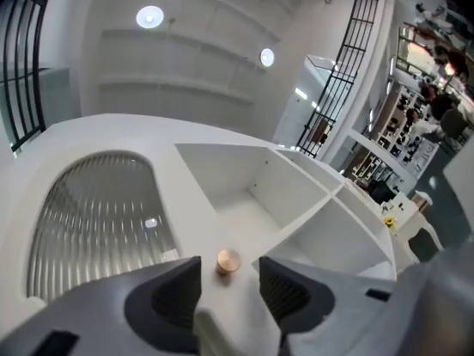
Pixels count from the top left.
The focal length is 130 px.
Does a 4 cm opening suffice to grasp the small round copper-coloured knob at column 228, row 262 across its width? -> Yep.
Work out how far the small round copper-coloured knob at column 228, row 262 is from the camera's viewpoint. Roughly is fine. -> Roughly 10 cm from the viewpoint.
